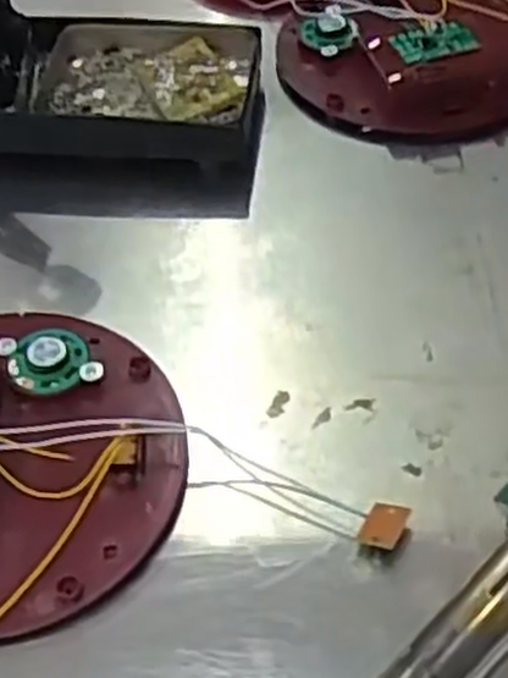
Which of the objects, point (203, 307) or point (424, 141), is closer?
point (203, 307)

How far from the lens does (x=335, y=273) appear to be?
368mm

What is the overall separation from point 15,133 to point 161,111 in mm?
64

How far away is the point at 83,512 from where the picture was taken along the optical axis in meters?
0.29

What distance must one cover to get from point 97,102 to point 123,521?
207 millimetres

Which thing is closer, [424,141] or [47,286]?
[424,141]

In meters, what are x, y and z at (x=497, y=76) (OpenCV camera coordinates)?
(0.104, -0.112, 0.415)

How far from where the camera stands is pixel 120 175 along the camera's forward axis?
0.41m

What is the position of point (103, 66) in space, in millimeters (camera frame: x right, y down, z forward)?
(-70, -126, 434)

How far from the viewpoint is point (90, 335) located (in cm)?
34.1

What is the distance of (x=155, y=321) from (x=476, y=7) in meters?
0.23

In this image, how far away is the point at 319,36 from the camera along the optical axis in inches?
17.52

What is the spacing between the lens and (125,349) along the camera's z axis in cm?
33.4

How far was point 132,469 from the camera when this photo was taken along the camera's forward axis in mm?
296

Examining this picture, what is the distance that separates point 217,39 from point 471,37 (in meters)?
0.11

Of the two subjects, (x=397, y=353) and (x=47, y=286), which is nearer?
(x=397, y=353)

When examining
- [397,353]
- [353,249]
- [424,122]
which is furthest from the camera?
[424,122]

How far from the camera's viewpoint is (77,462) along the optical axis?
0.970 ft

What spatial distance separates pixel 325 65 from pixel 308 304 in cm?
14.0

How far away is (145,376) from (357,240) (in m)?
0.11

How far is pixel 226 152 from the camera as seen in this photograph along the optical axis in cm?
39.3

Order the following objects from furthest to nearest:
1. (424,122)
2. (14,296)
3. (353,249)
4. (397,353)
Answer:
(14,296) > (424,122) > (353,249) > (397,353)

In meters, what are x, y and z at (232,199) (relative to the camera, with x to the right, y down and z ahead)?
(-0.010, -0.061, 0.414)
